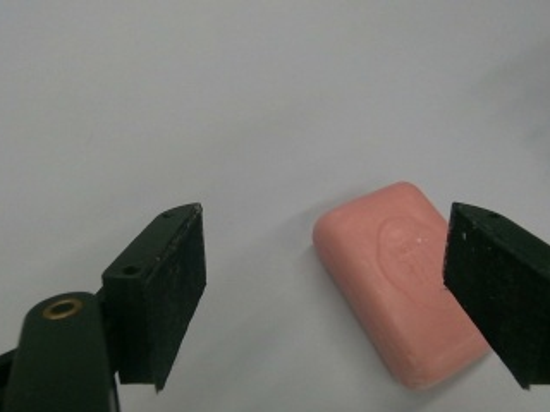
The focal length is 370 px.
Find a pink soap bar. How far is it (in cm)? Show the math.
Location: (380, 236)
Opposite edges: (358, 200), (462, 367)
Apparent span = √((462 - 358)² + (367 - 200)²) = 197 px
Actual span ≈ 7.5 cm
Depth = focal length · actual span / apparent span = 370 · 7.5 / 197 = 14.1 cm
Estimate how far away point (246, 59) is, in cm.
25.2
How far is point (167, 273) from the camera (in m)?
0.076
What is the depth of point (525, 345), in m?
0.072
